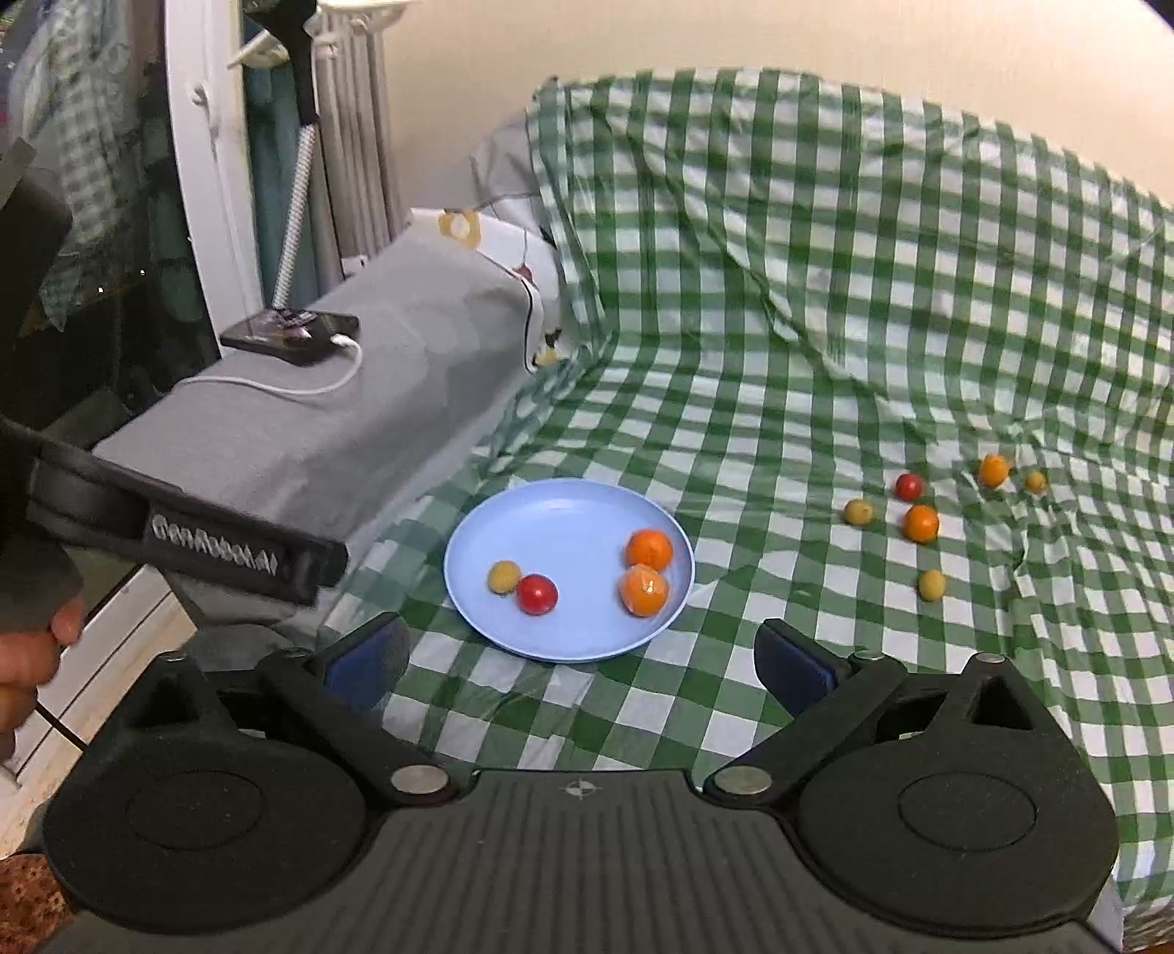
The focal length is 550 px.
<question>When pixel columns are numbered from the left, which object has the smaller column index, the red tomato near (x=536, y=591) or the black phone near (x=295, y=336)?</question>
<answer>The black phone.</answer>
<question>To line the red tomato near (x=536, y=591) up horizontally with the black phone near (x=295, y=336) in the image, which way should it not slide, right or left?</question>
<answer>Right.</answer>
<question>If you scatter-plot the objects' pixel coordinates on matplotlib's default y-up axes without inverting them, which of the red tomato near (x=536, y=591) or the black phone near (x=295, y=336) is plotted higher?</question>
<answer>The red tomato.</answer>
